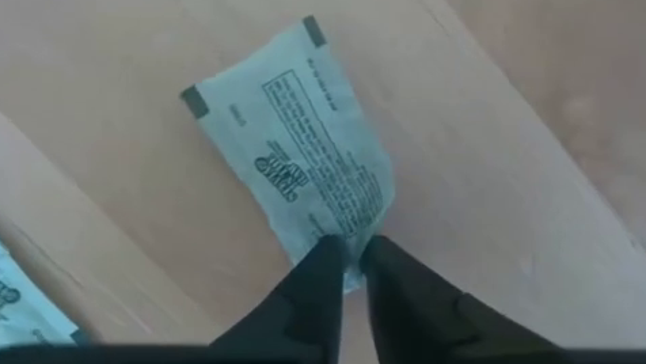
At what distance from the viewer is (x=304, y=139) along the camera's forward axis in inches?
3.91

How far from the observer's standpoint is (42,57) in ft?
0.323

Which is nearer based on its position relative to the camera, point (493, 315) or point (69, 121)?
point (493, 315)

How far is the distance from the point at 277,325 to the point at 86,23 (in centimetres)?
8.1

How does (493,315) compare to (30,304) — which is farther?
(30,304)

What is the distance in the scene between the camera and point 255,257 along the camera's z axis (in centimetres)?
10.8

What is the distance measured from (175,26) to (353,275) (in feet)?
0.233

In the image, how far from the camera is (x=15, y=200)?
10.2 centimetres

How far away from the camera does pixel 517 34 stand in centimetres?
10.5

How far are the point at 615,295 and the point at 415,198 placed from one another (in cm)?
6.0

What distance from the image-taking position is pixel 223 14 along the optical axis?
0.100 meters

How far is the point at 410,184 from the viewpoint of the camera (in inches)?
4.26

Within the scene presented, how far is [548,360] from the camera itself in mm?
38

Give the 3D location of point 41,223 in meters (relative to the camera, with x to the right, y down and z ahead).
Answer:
(-0.067, 0.010, 0.104)

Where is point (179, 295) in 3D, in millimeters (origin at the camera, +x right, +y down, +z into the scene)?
(-35, 28, 108)

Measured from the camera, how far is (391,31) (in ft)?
0.338

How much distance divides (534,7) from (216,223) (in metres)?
0.090

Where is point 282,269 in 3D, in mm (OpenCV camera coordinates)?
(-10, 22, 109)

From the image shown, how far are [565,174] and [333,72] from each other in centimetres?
6.3

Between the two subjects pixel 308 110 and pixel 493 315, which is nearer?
pixel 493 315

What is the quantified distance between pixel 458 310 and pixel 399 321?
0.042 feet
